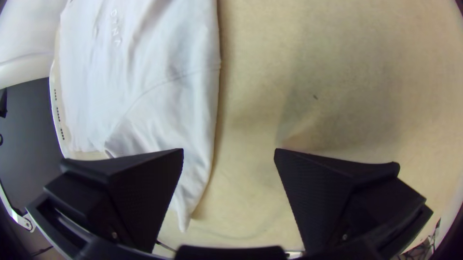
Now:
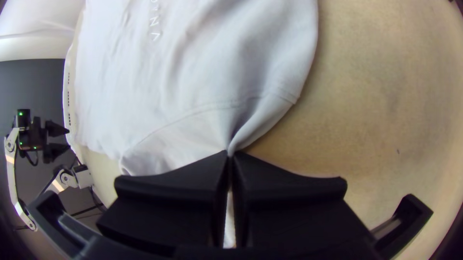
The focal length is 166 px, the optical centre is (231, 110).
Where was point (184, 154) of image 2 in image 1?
[146, 128]
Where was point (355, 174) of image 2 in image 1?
[273, 123]
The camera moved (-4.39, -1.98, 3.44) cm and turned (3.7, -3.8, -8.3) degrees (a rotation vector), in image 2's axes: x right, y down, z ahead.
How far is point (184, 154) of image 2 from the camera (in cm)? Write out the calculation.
In image 1: (146, 128)
Lens distortion: too large to triangulate
Estimated depth ≈ 13.1 cm
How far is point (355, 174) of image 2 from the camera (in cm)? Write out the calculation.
In image 1: (273, 123)
Lens distortion: too large to triangulate
Estimated depth ≈ 7.8 cm
